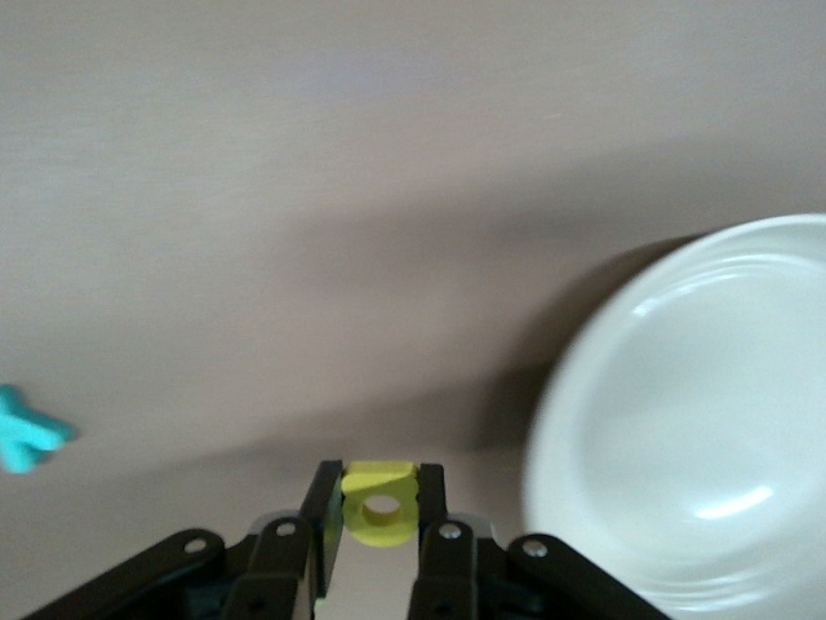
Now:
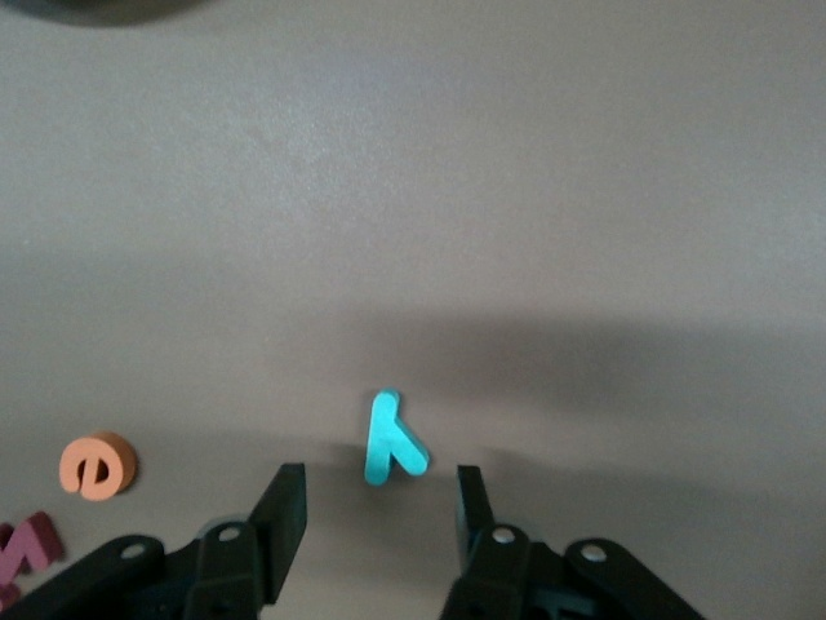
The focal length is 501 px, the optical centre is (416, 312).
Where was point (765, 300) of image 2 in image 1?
[288, 181]
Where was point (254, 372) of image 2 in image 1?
out of view
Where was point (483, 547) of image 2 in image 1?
on the gripper
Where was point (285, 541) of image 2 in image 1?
on the gripper
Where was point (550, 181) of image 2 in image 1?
[39, 144]
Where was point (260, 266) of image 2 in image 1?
out of view
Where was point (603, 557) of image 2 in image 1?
on the gripper
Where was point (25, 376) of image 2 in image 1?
out of view
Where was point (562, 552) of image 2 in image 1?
on the gripper
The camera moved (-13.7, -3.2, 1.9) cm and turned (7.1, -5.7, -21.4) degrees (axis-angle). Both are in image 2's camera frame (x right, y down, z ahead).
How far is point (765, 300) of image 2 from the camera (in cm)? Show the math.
In image 1: (288, 181)
Lens distortion: small
With the camera's turn undone = (288, 181) rotated by (-7.1, 5.7, 21.4) degrees = (384, 219)
Shift in x = 384 − 765 = -381 px
Pixels from centre = 384 − 416 = -32 px
Depth = (focal length × move right − pixels from centre × move ahead) ÷ shift = (501 × (-13.7) − (-32) × 1.9) ÷ (-381) = (-6863.7 − (-60.8)) ÷ (-381) = -6802.9 ÷ (-381) = 17.9 cm
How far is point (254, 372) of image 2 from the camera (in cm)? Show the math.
In image 1: out of view, so can't triangulate
Depth by eye ≈ 19.1 cm
